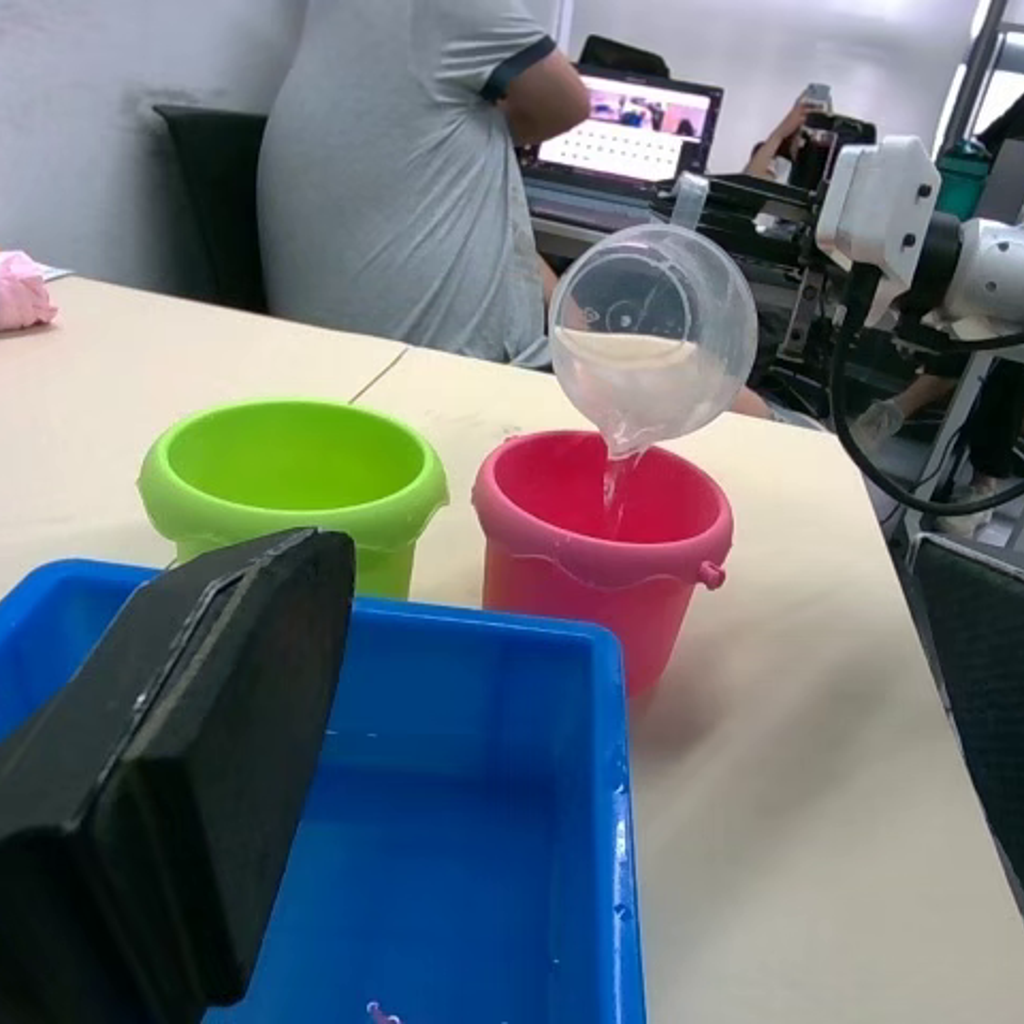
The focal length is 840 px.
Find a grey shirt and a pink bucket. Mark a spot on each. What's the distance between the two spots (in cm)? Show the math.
Grey shirt: pixel (395, 225), depth ≈ 105.1 cm
Pink bucket: pixel (557, 560), depth ≈ 31.6 cm
Difference across the image ≈ 45.1 cm
Depth difference = 105.1 - 31.6 = 73.5 cm
Distance = √(difference across the image² + depth difference²) = √(45.1² + 73.5²) = 86.2 cm
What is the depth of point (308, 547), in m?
0.085
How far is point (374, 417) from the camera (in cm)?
37.6
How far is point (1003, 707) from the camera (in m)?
0.080
